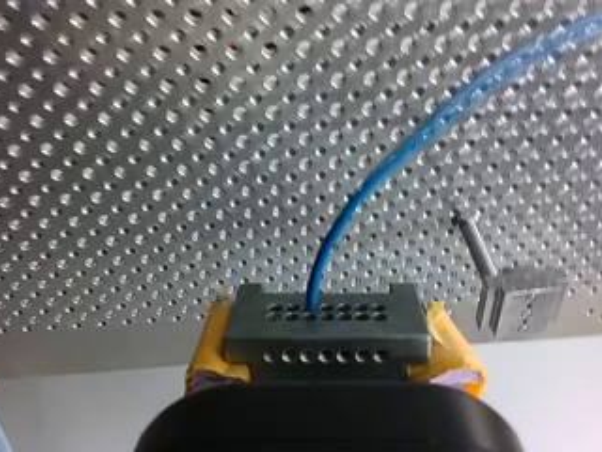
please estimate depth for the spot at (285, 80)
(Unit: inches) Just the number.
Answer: 13.4
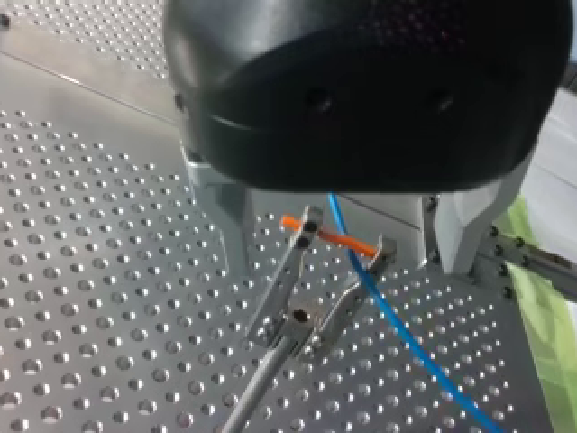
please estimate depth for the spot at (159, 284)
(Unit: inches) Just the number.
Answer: 13.7
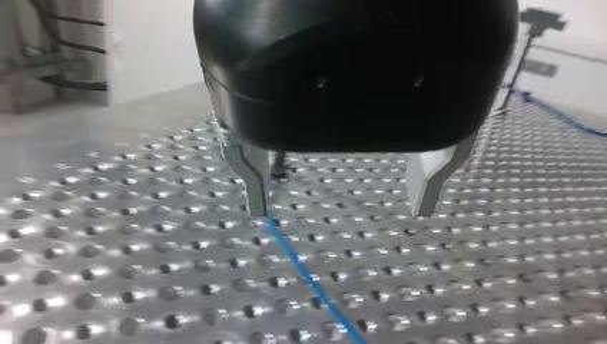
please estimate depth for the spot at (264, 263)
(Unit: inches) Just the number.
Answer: 7.6
